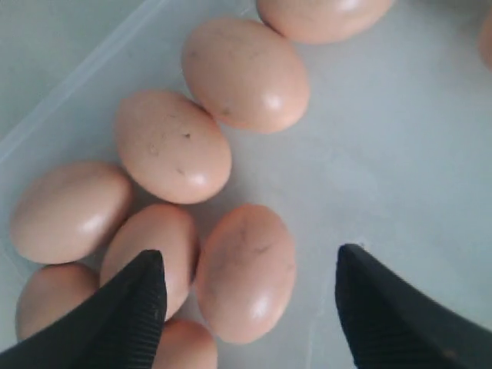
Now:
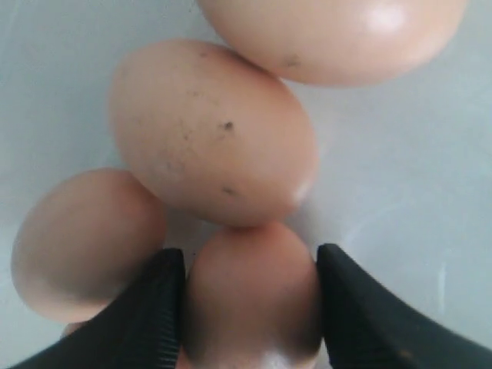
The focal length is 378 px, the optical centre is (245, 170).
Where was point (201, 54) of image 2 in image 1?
[178, 98]
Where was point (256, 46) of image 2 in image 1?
[210, 99]
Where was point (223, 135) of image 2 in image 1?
[184, 140]
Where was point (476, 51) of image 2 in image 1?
[320, 132]
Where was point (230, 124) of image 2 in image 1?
[188, 135]
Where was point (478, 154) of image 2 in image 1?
[318, 189]
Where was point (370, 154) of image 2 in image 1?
[261, 181]
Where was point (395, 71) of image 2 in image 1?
[274, 126]
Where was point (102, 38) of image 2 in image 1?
[102, 78]
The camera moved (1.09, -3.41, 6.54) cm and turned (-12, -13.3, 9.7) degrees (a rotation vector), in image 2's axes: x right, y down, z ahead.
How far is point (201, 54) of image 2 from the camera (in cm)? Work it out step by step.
Same point in image 1: (178, 98)
Lens distortion: small
With the camera's turn undone = (178, 98) rotated by (12, 13.3, -9.7) degrees = (246, 19)
Shift in x = 246 − 201 = 45 px
Pixels from centre = 246 − 245 = 1 px
Depth = (focal length × move right − pixels from centre × move ahead) ÷ shift = (378 × 1.09 − 1 × 6.54) ÷ 45 = (412.02 − 6.54) ÷ 45 = 405.48 ÷ 45 = 9.0 cm
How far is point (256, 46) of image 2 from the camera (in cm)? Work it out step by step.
Same point in image 1: (210, 99)
Lens distortion: small
With the camera's turn undone = (210, 99) rotated by (12, 13.3, -9.7) degrees = (279, 12)
Shift in y = 12 − 46 = -34 px
Pixels from centre = 12 − 170 = -158 px
Depth = (focal length × move down − pixels from centre × move ahead) ÷ shift = (378 × (-3.41) − (-158) × 6.54) ÷ (-34) = (-1288.98 − (-1033.32)) ÷ (-34) = -255.66 ÷ (-34) = 7.5 cm
